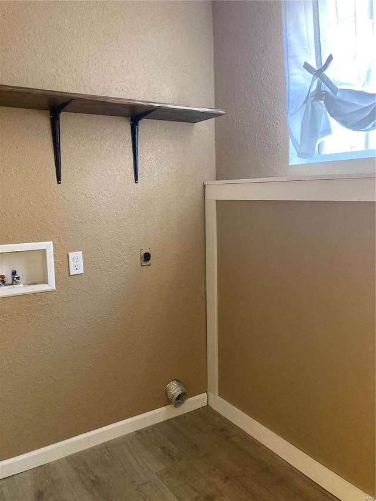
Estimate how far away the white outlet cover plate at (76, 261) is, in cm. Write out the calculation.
Edge pixels: (74, 251), (76, 275)
Actual size ≈ 11.1 cm
Apparent size = √((76 − 74)² + (275 − 251)²) = 24 px
Focal length ≈ 430 px
Depth = focal length × actual size ÷ apparent size = 430 × 11.1 ÷ 24 = 198.9 cm
